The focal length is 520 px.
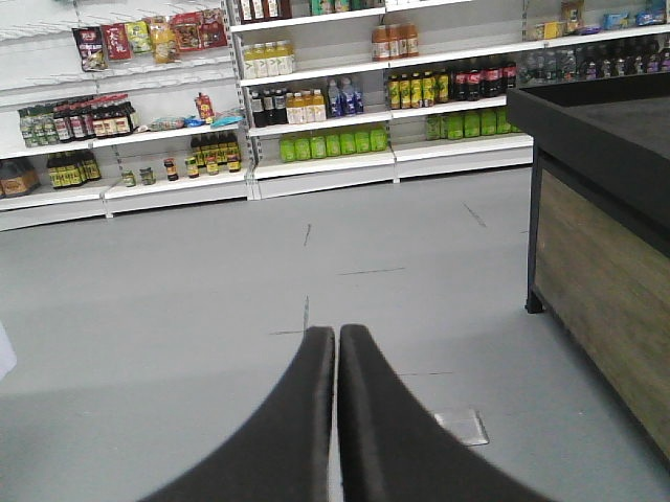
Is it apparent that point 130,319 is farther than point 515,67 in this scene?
No

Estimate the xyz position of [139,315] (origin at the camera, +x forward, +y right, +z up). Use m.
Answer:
(2.040, -0.757, -0.310)

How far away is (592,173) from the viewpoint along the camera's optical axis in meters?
1.105

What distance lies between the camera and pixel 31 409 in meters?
1.584

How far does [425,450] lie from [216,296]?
2.111 metres

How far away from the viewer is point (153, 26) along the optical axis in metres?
3.138

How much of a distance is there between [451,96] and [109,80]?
2.144 metres

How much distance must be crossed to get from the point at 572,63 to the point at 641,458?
8.192ft

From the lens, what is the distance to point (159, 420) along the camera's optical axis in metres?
1.467

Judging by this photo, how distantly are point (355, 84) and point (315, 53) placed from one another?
31.0 centimetres

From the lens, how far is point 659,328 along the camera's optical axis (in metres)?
1.014

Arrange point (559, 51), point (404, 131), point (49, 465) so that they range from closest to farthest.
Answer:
point (49, 465), point (559, 51), point (404, 131)

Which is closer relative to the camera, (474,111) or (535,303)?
(535,303)

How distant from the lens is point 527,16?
318.1 centimetres

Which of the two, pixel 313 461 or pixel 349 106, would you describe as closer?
pixel 313 461

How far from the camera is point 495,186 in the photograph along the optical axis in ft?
9.515

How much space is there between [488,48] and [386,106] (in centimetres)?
68.5

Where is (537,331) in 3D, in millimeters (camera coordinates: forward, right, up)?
(1648, 646, -300)

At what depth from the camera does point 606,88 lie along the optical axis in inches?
60.27

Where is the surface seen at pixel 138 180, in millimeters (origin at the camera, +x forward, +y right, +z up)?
(3367, -1258, 362)

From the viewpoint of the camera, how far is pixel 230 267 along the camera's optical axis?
7.698 ft

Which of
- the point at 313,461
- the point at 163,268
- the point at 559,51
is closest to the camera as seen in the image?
the point at 313,461

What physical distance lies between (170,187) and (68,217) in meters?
0.663
